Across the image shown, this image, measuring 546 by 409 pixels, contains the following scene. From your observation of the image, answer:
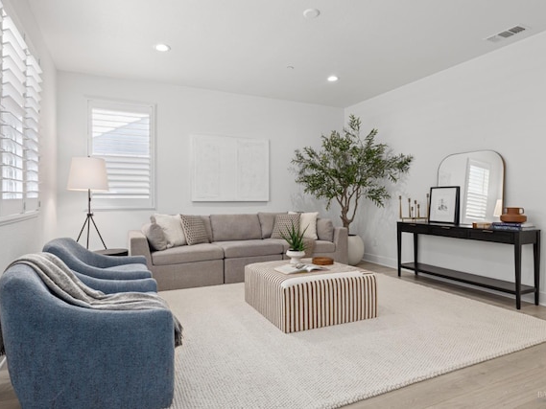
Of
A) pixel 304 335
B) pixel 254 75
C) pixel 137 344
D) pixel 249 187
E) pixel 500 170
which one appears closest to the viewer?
pixel 137 344

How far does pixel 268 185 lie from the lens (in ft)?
18.6

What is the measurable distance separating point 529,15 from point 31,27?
4.44 meters

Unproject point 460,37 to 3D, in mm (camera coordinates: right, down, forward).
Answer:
(1923, -1718, 3621)

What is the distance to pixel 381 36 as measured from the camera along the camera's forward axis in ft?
11.7

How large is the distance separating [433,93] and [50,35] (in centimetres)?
458

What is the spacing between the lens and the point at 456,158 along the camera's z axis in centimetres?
439

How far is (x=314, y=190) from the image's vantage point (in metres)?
5.49

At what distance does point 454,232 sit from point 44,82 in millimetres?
4729

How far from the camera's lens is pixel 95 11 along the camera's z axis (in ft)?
9.87

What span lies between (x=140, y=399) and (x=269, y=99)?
4915mm

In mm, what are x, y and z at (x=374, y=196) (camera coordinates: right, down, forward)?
(1554, -118, 5352)

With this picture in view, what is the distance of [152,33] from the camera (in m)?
3.41

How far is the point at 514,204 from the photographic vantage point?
3805 mm

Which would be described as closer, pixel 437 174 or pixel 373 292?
pixel 373 292

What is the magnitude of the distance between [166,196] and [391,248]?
3.50 metres

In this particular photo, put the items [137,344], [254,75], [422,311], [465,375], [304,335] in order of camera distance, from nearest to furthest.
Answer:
[137,344] < [465,375] < [304,335] < [422,311] < [254,75]

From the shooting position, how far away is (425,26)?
336 cm

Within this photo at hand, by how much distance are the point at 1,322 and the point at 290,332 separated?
6.10 ft

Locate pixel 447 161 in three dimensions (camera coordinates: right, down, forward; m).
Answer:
(2.23, -0.55, 4.50)

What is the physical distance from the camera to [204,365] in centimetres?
218

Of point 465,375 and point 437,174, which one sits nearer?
point 465,375

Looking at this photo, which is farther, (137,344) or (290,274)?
(290,274)
